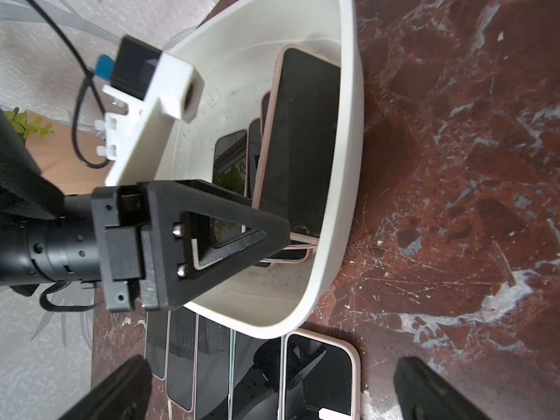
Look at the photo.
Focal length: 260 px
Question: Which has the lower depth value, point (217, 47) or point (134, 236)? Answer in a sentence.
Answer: In the depth comparison of point (217, 47) and point (134, 236), the closer one is point (134, 236).

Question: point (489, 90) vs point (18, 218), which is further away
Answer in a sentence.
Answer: Measured from the camera, the farther of point (489, 90) and point (18, 218) is point (489, 90).

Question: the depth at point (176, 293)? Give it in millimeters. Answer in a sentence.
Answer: The image puts point (176, 293) at a depth of 138 mm.

